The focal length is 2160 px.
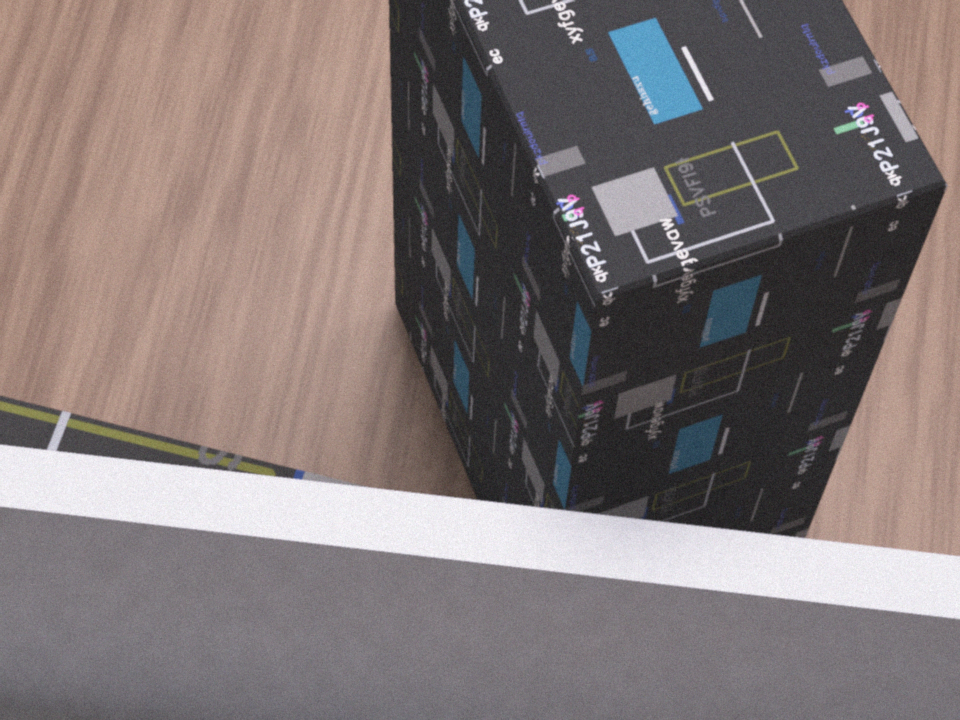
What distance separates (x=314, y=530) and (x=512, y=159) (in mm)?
74

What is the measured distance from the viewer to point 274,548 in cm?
38.3

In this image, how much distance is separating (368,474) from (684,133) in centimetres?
17.9

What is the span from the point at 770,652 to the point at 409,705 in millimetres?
87

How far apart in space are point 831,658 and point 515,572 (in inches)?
2.53

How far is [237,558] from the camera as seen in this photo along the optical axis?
389 millimetres

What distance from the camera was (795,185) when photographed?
35.9 centimetres

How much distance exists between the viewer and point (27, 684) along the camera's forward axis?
1.537 feet

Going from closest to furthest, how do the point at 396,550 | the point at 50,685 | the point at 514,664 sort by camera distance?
the point at 396,550
the point at 514,664
the point at 50,685

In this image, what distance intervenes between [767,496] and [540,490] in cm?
5.3

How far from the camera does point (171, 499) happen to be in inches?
15.04

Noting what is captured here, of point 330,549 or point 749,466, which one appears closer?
point 330,549

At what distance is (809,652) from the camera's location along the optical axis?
398 mm

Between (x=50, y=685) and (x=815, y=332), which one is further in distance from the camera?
(x=50, y=685)

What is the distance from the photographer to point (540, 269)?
378 millimetres

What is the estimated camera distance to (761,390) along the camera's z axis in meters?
0.408

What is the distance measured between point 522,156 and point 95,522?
100 mm

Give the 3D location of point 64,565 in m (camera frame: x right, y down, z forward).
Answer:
(-0.078, 0.038, 0.403)

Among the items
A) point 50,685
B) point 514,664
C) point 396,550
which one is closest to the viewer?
point 396,550

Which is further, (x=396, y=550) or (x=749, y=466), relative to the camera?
(x=749, y=466)

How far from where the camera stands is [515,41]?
1.218 feet

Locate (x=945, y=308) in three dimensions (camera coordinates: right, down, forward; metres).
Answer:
(0.117, -0.013, 0.543)

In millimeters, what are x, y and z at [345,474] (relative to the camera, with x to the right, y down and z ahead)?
(-32, 27, 518)
